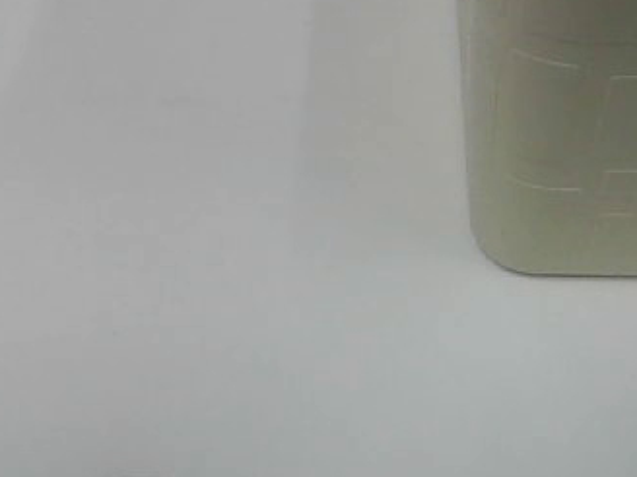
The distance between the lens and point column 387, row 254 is 0.474 m.
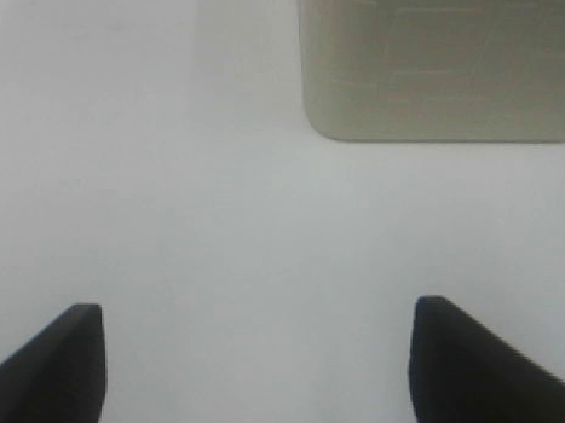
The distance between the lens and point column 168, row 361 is 0.360 m.
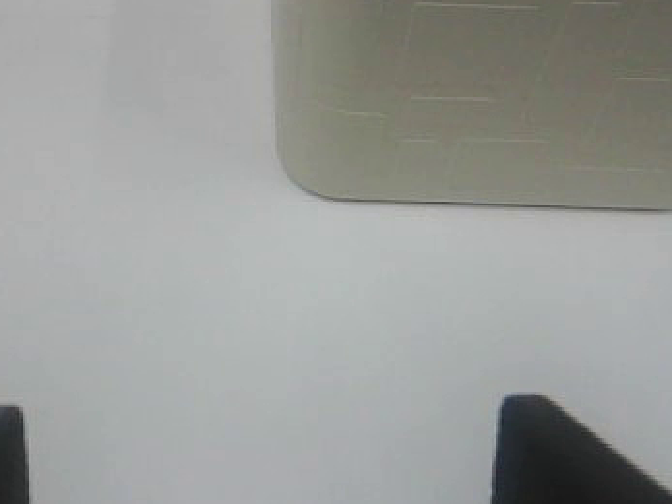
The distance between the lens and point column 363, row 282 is 0.443 m.
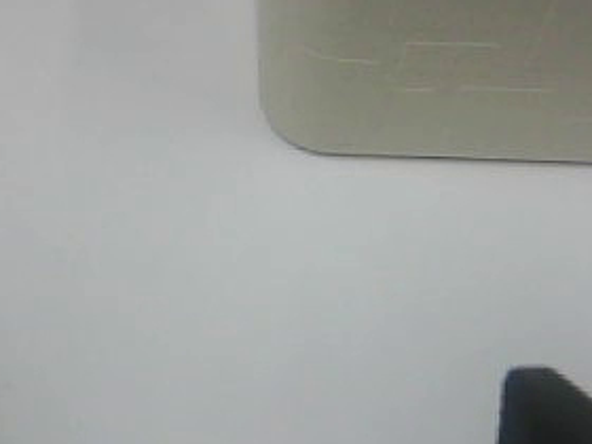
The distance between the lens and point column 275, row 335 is 0.412 m.
